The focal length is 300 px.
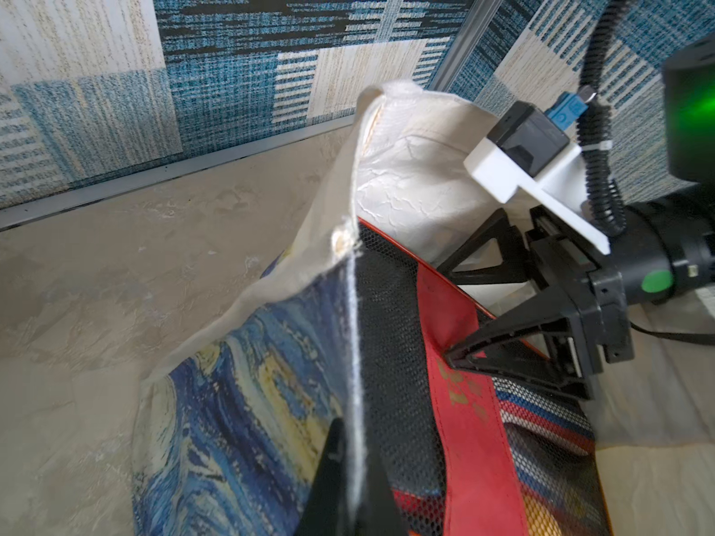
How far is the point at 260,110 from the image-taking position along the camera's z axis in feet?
1.45

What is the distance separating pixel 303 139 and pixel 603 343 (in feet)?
1.51

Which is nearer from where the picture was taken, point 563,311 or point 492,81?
point 563,311

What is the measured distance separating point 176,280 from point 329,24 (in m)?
0.37

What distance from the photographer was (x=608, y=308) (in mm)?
162

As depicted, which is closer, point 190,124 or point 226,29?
point 226,29

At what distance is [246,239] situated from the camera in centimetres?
37.2

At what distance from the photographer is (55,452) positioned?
0.24m

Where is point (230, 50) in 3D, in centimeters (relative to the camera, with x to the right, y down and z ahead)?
(-15.1, -24.2, 34.6)

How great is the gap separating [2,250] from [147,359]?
6.81 inches

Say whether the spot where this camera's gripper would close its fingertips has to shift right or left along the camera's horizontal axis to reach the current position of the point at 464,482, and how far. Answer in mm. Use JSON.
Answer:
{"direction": "right", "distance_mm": 60}

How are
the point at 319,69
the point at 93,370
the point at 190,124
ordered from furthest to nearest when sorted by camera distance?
the point at 319,69
the point at 190,124
the point at 93,370

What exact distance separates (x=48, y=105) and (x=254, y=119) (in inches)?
8.99

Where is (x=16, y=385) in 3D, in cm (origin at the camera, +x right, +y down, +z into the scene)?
(-28.7, 9.3, 24.8)

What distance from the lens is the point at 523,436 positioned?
0.707 ft

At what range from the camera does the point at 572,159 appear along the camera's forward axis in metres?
0.16

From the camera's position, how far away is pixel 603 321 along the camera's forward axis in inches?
6.42

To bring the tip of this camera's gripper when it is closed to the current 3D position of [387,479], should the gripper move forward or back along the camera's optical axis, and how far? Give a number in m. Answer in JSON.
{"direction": "back", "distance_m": 0.028}

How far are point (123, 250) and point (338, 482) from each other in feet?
1.18

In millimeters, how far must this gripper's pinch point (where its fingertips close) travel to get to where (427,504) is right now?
93

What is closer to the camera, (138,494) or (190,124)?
(138,494)

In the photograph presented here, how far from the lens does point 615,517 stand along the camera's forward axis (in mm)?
227

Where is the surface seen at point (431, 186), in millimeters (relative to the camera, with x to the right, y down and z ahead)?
(55, -58, 226)

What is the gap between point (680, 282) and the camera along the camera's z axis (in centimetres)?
17.3

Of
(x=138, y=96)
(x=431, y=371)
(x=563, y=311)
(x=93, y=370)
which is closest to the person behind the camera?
(x=563, y=311)

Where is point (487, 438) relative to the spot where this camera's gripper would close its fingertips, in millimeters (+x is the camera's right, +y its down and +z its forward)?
(82, 51, 93)

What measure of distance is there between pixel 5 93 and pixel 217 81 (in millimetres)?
190
